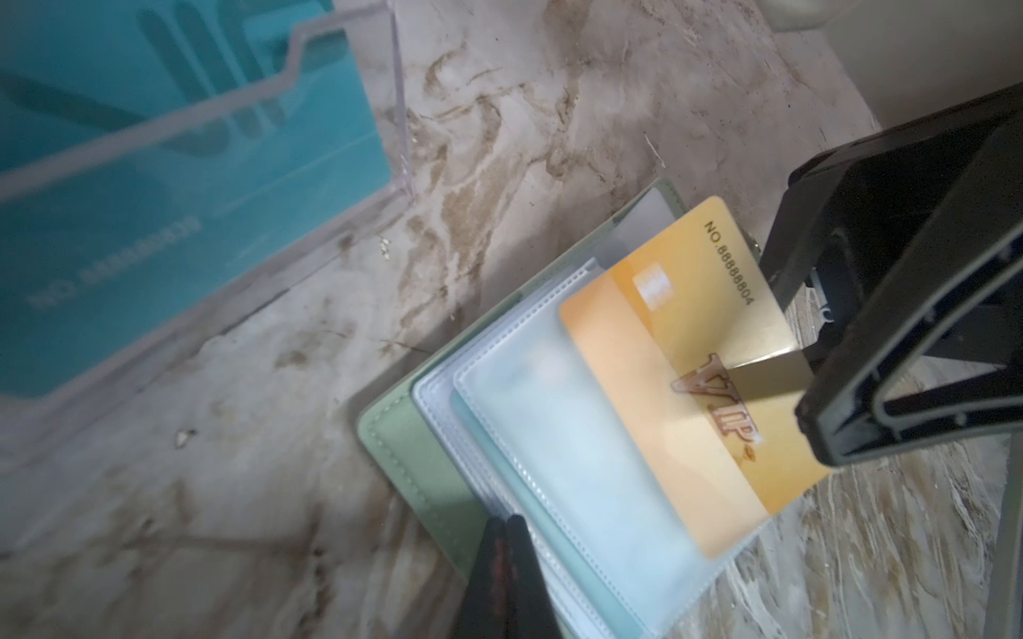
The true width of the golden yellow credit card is fifty-two millimetres.
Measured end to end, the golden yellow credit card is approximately eighty millimetres.
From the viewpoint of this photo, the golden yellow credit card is one hundred millimetres away.
